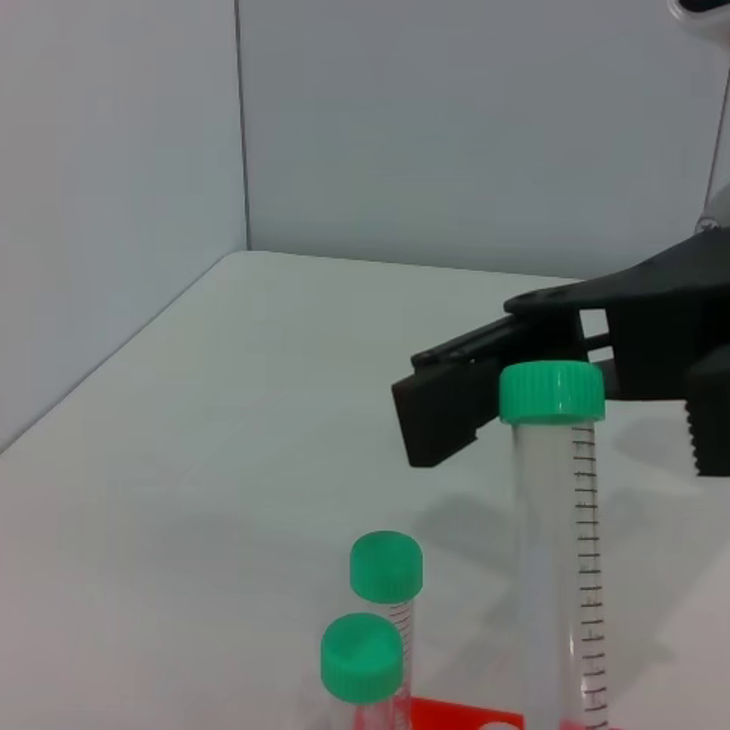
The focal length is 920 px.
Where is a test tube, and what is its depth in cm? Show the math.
Pixel: (361, 653)
Edges: (321, 671), (402, 671)
Size in the image = 402 - 321 = 81 px
True size: about 2.0 cm
Depth = focal length * true size / size in the image = 920 * 2.0 / 81 = 22.7 cm
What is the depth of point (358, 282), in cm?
76.0
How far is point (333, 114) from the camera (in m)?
0.762
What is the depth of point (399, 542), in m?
0.269
